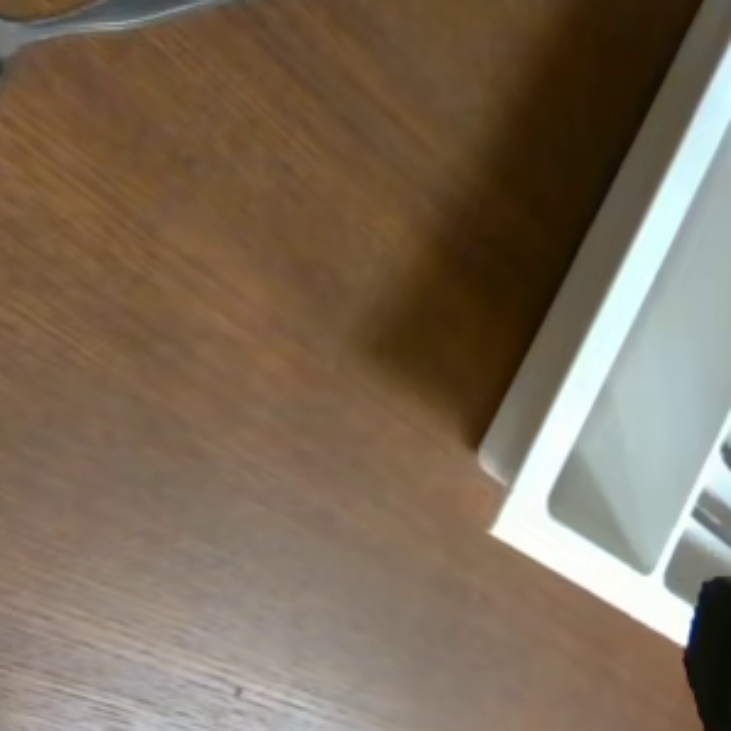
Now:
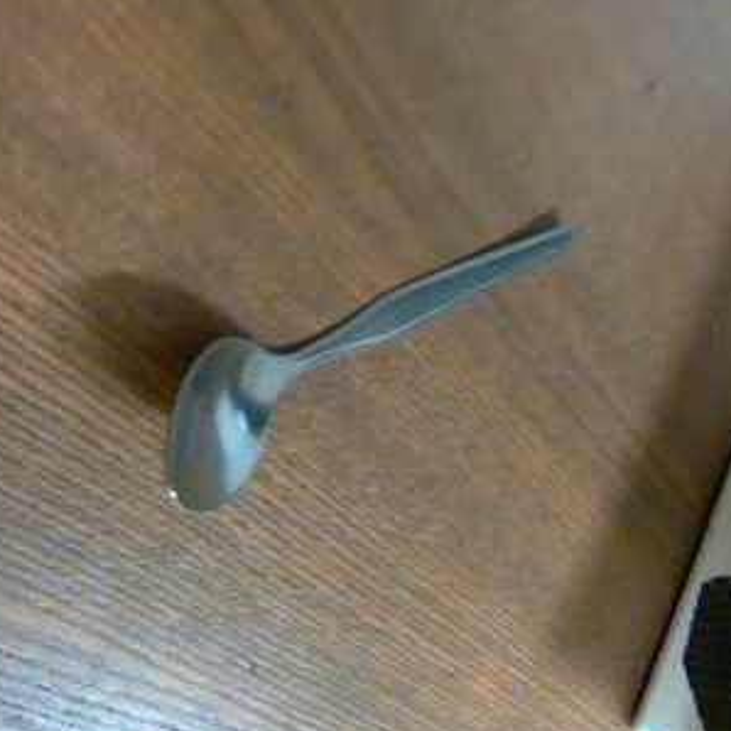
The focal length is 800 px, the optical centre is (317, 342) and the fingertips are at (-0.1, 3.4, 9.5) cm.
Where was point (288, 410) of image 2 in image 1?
[24, 70]
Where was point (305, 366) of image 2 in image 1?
[37, 35]
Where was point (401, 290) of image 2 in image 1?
out of view
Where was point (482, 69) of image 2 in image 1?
out of view
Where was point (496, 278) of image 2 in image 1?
out of view
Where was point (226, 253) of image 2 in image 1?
out of view
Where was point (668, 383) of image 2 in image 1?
[491, 129]
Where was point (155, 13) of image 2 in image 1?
out of view
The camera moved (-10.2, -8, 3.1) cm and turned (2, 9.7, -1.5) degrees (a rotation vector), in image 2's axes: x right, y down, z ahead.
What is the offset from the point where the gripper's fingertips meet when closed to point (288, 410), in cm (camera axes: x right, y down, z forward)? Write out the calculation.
Match in image 1: (24, 70)
Lens distortion: small
Corrected for the turn = (24, 70) rotated by (-2, -9.7, 1.5) degrees = (-129, 70)
Disparity in x = -129 - 288 = -417 px
Pixels from centre = -129 - 317 = -446 px
Depth = (focal length * move right - pixels from centre * move ahead) / disparity = (800 * (-10.2) - (-446) * 3.1) / (-417) = (-8160 - (-1382.6)) / (-417) = -6777.4 / (-417) = 16.3 cm
Right of the camera = (x - centre x) * depth / focal length = (288 - 317) * 16.3 / 800 = -0.6 cm
Down from the camera = (y - centre y) * depth / focal length = (410 - 342) * 16.3 / 800 = 1.4 cm
From the fingertips = (right, down, depth) - fingertips = (-0.6, 1.4, 16.3) - (-0.1, 3.4, 9.5) = (-0.5, -2.0, 6.8) cm
Is that point where the fingertips would close? no
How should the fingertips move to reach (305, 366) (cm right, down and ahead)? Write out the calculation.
Match in image 1: (37, 35)
Lens distortion: small
Corrected for the turn = (37, 35) rotated by (-2, -9.7, 1.5) degrees = (-112, 35)
Disparity in x = -112 - 305 = -417 px
Pixels from centre = -112 - 317 = -429 px
Depth = (focal length * move right - pixels from centre * move ahead) / disparity = (800 * (-10.2) - (-429) * 3.1) / (-417) = (-8160 - (-1329.9)) / (-417) = -6830.1 / (-417) = 16.4 cm
Right of the camera = (x - centre x) * depth / focal length = (305 - 317) * 16.4 / 800 = -0.2 cm
Down from the camera = (y - centre y) * depth / focal length = (366 - 342) * 16.4 / 800 = 0.5 cm
From the fingertips = (right, down, depth) - fingertips = (-0.2, 0.5, 16.4) - (-0.1, 3.4, 9.5) = (-0.1, -2.9, 6.9) cm
Is that point where the fingertips would close? no
